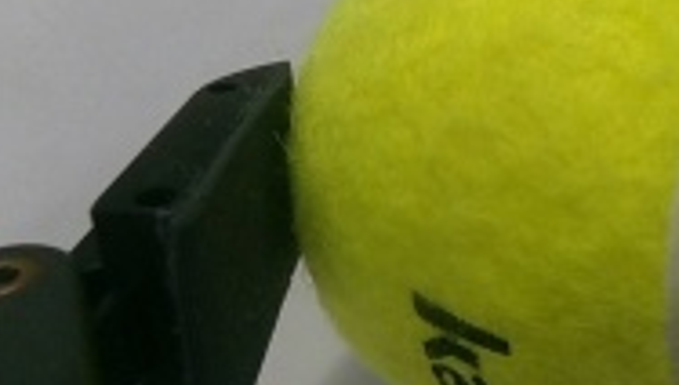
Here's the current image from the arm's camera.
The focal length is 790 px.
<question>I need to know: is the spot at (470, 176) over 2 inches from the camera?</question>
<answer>Yes</answer>
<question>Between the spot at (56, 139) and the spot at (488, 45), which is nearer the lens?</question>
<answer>The spot at (488, 45) is the nearer one.</answer>
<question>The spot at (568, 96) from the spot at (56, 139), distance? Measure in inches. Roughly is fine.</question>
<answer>Roughly 5 inches.</answer>
